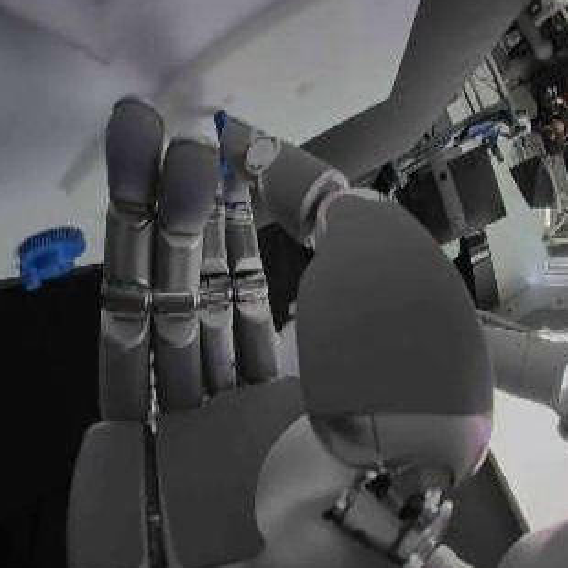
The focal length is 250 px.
What's the depth to the surface at (404, 10)?
Answer: It's roughly 9.4cm from the lens.
Compute the depth of the surface at (61, 173) in camera coordinates.
Answer: It's about 9.8cm away.
In terms of distance to the camera, which is greater: the surface at (387, 129) or the surface at (458, 24)?
Answer: The surface at (387, 129) is the more distant one.
